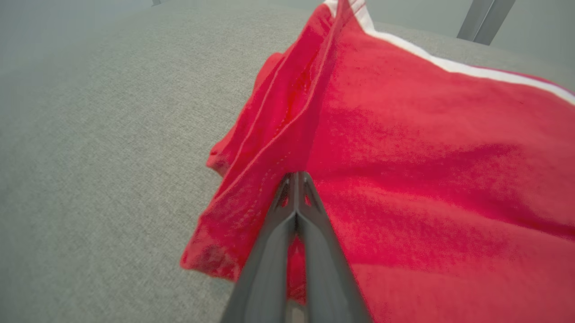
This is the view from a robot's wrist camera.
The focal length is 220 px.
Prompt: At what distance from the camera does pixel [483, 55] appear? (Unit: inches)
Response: Around 7.9 inches

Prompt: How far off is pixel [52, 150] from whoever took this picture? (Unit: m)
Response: Around 0.166 meters

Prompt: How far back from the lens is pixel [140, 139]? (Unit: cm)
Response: Around 16.7 centimeters

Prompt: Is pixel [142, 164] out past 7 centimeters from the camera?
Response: Yes

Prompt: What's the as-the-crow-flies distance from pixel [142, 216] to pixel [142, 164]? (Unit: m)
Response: Around 0.040 meters

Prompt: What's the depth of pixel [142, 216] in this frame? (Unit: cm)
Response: Around 12.9 centimeters

